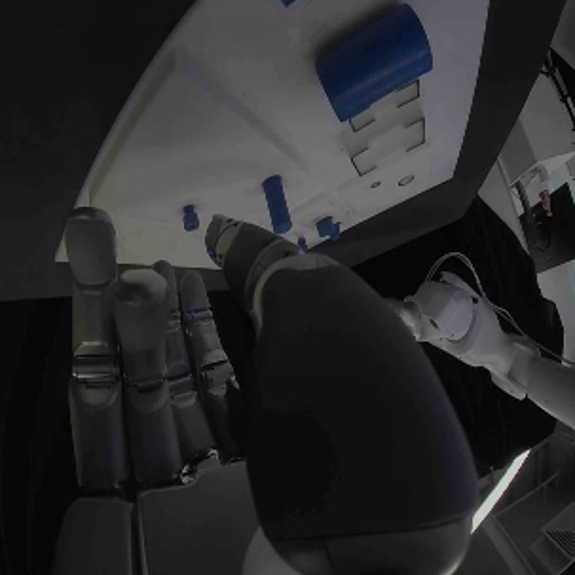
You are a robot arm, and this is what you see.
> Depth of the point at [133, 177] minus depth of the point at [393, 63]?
38 millimetres
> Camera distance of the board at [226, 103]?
131 millimetres
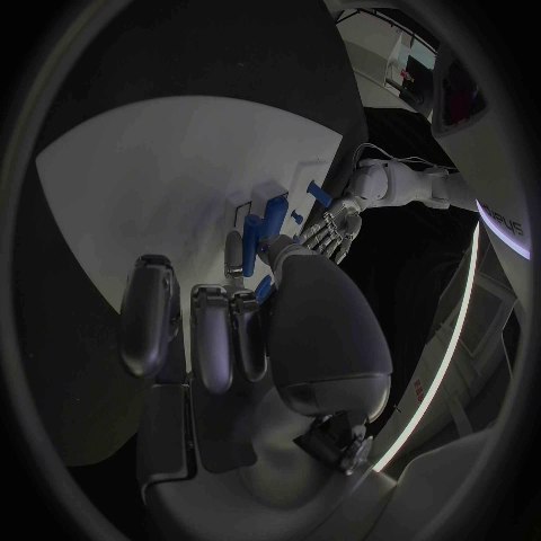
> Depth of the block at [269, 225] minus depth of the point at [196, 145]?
80 millimetres
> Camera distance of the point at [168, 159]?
61 millimetres
